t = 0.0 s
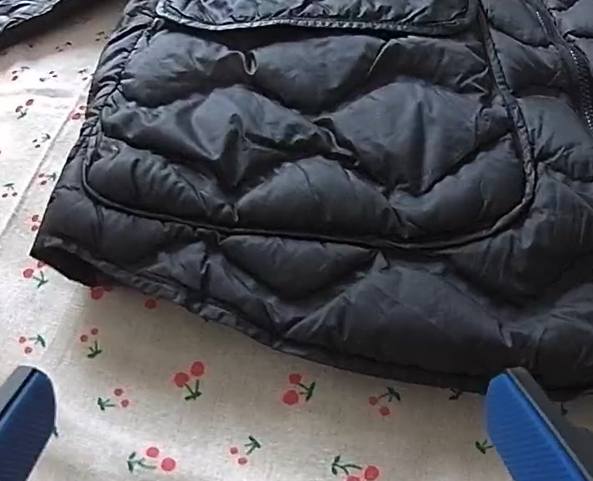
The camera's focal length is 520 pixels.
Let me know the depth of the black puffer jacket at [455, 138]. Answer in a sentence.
Looking through the camera, the black puffer jacket at [455, 138] is about 23.4 cm away.
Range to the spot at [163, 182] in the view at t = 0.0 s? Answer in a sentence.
Looking through the camera, the spot at [163, 182] in the view at t = 0.0 s is about 23.2 cm away.
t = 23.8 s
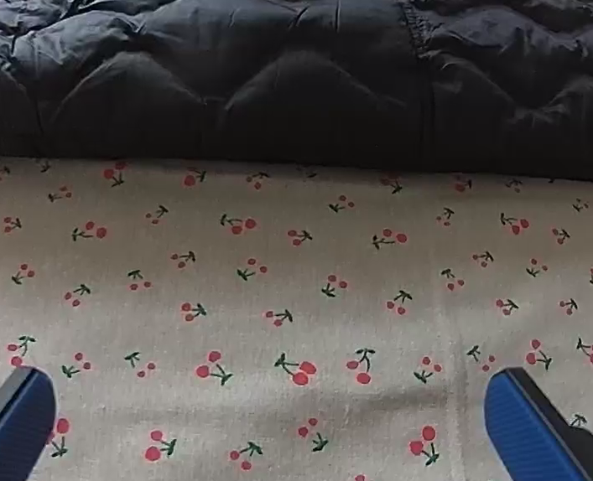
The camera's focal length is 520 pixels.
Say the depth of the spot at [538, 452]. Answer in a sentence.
From the viewpoint of this photo, the spot at [538, 452] is 9.5 cm away.
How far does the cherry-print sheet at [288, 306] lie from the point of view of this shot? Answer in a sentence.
The cherry-print sheet at [288, 306] lies at roughly 25.7 cm from the camera.
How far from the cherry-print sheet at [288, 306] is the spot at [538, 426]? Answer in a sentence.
The straight-line distance between the spot at [538, 426] and the cherry-print sheet at [288, 306] is 16.9 cm.
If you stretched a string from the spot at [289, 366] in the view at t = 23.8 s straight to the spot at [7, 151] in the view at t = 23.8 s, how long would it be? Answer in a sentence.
Taking depth into account, the spot at [289, 366] in the view at t = 23.8 s and the spot at [7, 151] in the view at t = 23.8 s are 21.3 cm apart.
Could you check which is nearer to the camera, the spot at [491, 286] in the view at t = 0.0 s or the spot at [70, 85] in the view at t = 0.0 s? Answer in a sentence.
The spot at [491, 286] in the view at t = 0.0 s and the spot at [70, 85] in the view at t = 0.0 s differ in depth, and the closer of them is the spot at [491, 286] in the view at t = 0.0 s.
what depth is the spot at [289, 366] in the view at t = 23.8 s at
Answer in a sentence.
The spot at [289, 366] in the view at t = 23.8 s appears at a camera distance of 23.6 cm.
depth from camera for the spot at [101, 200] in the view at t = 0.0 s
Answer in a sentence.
Along the camera's viewing axis, the spot at [101, 200] in the view at t = 0.0 s is 23.5 cm out.
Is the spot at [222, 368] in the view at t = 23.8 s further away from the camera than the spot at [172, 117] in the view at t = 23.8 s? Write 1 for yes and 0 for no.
0
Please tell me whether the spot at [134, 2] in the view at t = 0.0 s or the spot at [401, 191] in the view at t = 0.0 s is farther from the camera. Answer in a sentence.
Out of the spot at [134, 2] in the view at t = 0.0 s and the spot at [401, 191] in the view at t = 0.0 s, the one further from the camera is the spot at [134, 2] in the view at t = 0.0 s.
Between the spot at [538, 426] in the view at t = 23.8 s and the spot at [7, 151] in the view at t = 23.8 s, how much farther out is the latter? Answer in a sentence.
Relative to the spot at [538, 426] in the view at t = 23.8 s, the spot at [7, 151] in the view at t = 23.8 s is further back by 18.1 cm.
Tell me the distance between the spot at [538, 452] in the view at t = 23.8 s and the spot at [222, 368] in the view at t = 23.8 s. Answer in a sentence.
The real-world distance between the spot at [538, 452] in the view at t = 23.8 s and the spot at [222, 368] in the view at t = 23.8 s is approximately 16.2 cm.
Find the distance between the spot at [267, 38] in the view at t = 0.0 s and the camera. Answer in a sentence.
The picture puts the spot at [267, 38] in the view at t = 0.0 s at a depth of 29.3 cm.
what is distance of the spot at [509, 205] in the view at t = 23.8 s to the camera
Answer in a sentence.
Relative to the camera, the spot at [509, 205] in the view at t = 23.8 s sits at a depth of 30.9 cm.
